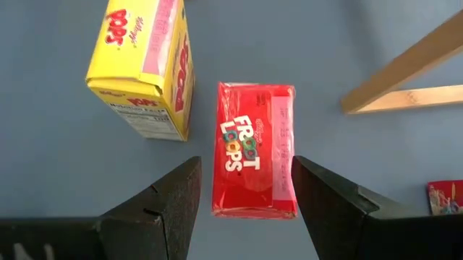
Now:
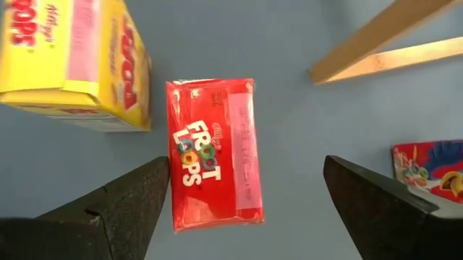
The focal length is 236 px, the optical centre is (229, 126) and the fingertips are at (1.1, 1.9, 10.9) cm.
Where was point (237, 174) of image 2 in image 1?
[275, 166]
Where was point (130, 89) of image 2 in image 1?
[180, 95]
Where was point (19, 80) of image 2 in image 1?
[106, 69]
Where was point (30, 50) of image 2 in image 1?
[118, 48]
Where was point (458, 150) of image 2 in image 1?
out of view
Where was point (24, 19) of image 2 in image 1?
[118, 26]
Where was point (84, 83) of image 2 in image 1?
[154, 76]
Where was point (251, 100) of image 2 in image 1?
[291, 104]
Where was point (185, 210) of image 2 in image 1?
[224, 194]
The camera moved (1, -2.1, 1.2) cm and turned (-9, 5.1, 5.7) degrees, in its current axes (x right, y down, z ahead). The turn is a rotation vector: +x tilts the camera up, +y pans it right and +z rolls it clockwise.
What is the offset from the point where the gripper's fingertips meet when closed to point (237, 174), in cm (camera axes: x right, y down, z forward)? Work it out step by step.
In image 1: (275, 166)
Lens distortion: small
Without the rotation = (275, 166) rotated by (9, -5.1, -5.7) degrees = (255, 125)
Disparity in y = 125 - 174 = -49 px
Pixels from centre = 125 - 126 = -1 px
Depth = (focal length * move down - pixels from centre * move ahead) / disparity = (236 * (-2.1) - (-1) * 1.2) / (-49) = (-495.6 - (-1.2)) / (-49) = -494.4 / (-49) = 10.1 cm
Right of the camera = (x - centre x) * depth / focal length = (237 - 229) * 10.1 / 236 = 0.3 cm
Down from the camera = (y - centre y) * depth / focal length = (174 - 126) * 10.1 / 236 = 2.1 cm
Offset = (right, down, depth) - fingertips = (0.3, 2.1, 10.1) - (1.1, 1.9, 10.9) = (-0.8, 0.2, -0.8) cm
Between the fingers? yes
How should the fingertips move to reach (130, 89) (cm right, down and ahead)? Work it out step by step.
In image 1: (180, 95)
Lens distortion: small
Without the rotation = (180, 95) rotated by (9, -5.1, -5.7) degrees = (151, 61)
Disparity in y = 61 - 89 = -28 px
Pixels from centre = 61 - 126 = -65 px
Depth = (focal length * move down - pixels from centre * move ahead) / disparity = (236 * (-2.1) - (-65) * 1.2) / (-28) = (-495.6 - (-78)) / (-28) = -417.6 / (-28) = 14.9 cm
Right of the camera = (x - centre x) * depth / focal length = (130 - 229) * 14.9 / 236 = -6.3 cm
Down from the camera = (y - centre y) * depth / focal length = (89 - 126) * 14.9 / 236 = -2.3 cm
Offset = (right, down, depth) - fingertips = (-6.3, -2.3, 14.9) - (1.1, 1.9, 10.9) = (-7.4, -4.2, 4.0) cm
Between the fingers? no
